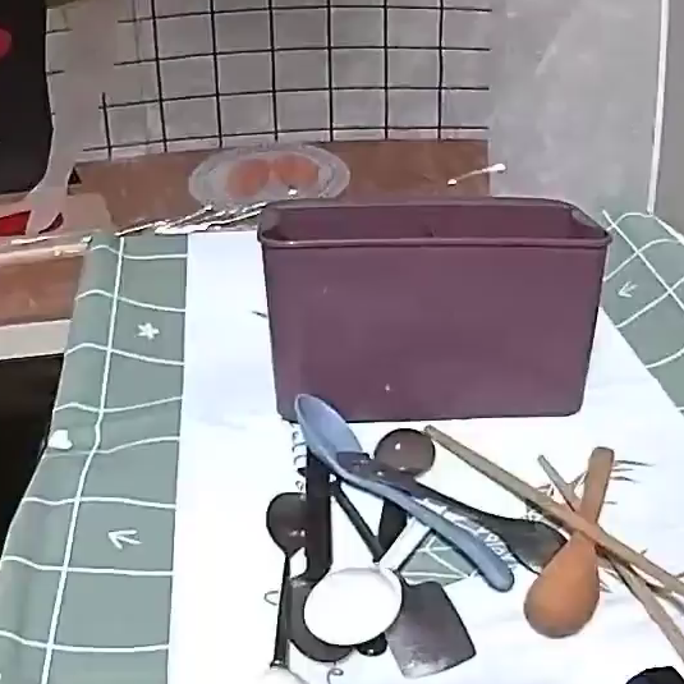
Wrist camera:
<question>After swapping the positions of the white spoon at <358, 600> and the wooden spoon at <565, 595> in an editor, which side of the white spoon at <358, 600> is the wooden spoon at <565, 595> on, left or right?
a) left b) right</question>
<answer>a)</answer>
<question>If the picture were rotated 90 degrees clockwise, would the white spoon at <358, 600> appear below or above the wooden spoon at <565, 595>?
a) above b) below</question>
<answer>a)</answer>
